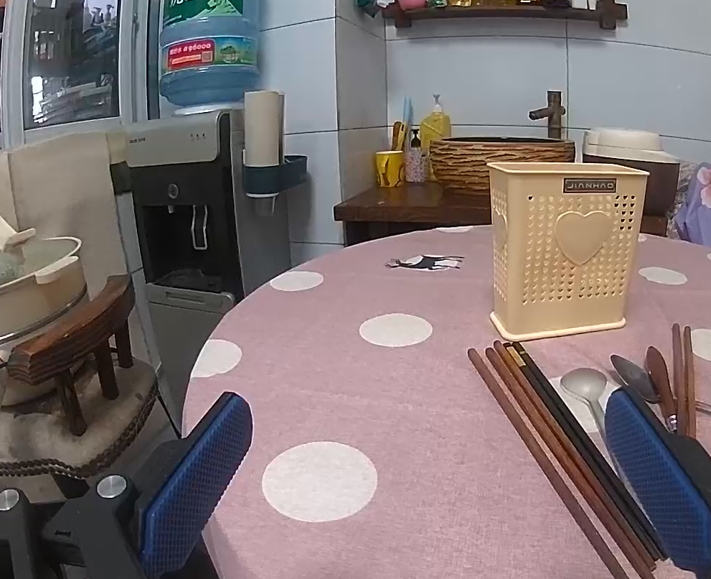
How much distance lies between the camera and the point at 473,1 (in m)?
1.084

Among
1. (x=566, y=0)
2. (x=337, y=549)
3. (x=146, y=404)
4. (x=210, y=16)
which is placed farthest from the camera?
(x=566, y=0)

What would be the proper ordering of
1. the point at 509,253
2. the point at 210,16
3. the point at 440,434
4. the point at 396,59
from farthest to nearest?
1. the point at 396,59
2. the point at 210,16
3. the point at 509,253
4. the point at 440,434

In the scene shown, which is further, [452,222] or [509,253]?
[452,222]

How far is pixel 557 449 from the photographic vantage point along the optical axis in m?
0.242

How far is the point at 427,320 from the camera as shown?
43.9 centimetres

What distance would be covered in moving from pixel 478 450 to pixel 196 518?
0.214 metres

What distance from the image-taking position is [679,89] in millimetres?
1000

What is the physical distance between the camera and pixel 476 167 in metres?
0.953

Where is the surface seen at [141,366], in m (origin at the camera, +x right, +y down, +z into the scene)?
(-0.333, 0.118, 0.616)

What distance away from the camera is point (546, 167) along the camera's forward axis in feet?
1.213

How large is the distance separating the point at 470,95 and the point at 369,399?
122.2 cm

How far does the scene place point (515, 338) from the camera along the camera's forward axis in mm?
380

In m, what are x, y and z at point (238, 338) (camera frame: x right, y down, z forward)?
(-0.118, 0.049, 0.431)

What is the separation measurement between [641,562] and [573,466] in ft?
0.265

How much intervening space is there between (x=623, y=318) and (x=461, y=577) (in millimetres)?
317

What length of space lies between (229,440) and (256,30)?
1.116m

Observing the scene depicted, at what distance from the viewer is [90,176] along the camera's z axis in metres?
0.905

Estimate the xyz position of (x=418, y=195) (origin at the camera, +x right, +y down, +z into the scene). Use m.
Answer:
(0.161, -0.245, 1.118)

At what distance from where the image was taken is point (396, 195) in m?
1.144

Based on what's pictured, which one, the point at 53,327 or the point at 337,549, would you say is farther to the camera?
the point at 53,327

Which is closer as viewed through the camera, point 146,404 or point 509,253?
point 509,253

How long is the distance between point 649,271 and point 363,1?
998mm
